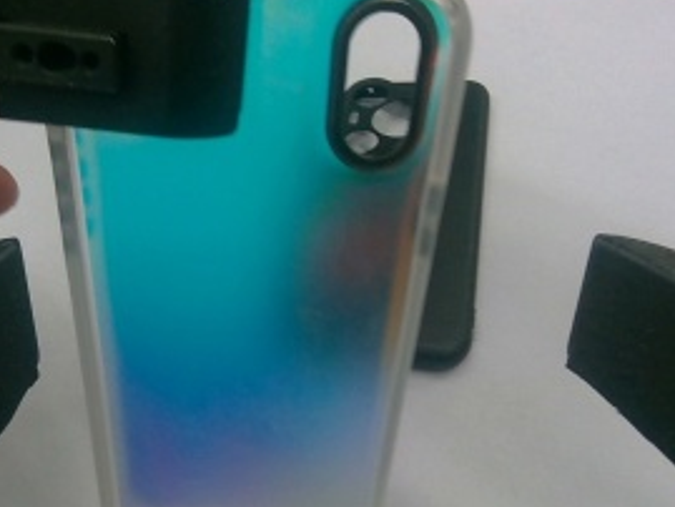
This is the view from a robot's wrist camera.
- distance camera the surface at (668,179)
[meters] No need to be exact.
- about 0.26 meters
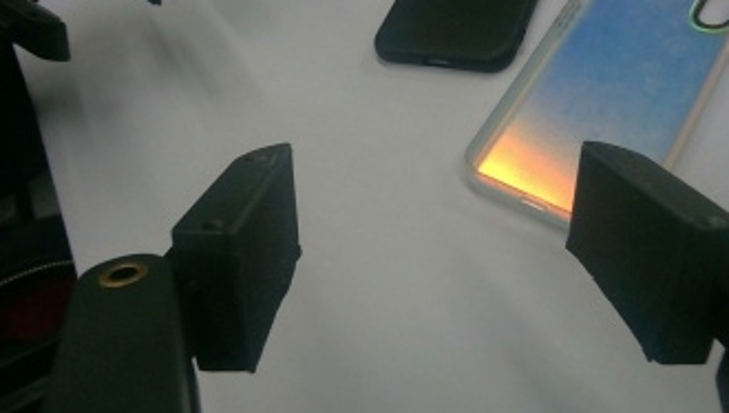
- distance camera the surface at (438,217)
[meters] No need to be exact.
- about 0.20 meters
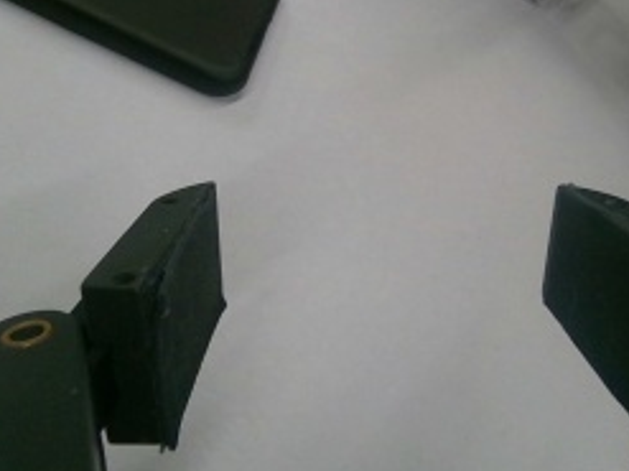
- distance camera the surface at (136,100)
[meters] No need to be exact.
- about 0.18 meters
